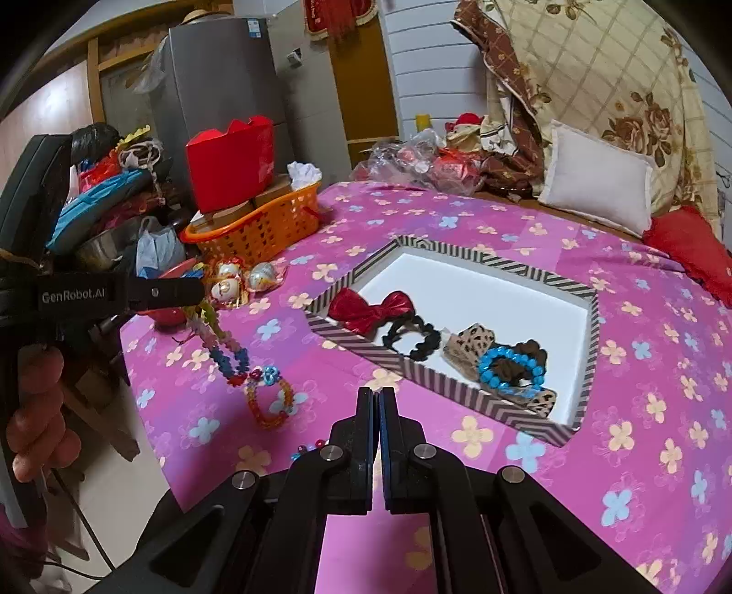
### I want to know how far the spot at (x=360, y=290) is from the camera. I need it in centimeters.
41.3

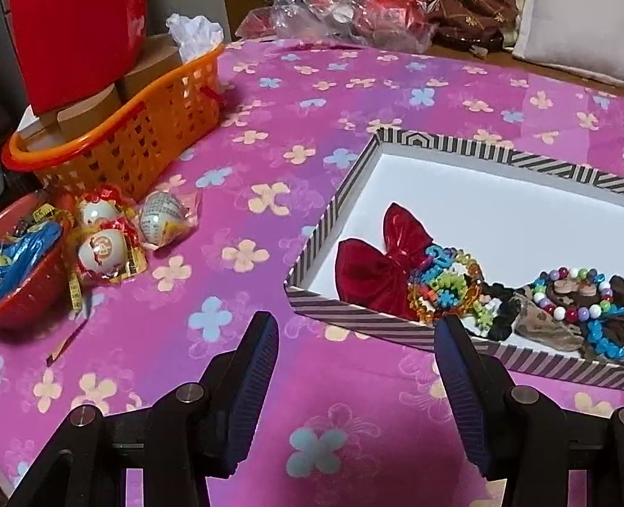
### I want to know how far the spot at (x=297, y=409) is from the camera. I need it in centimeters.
23.7

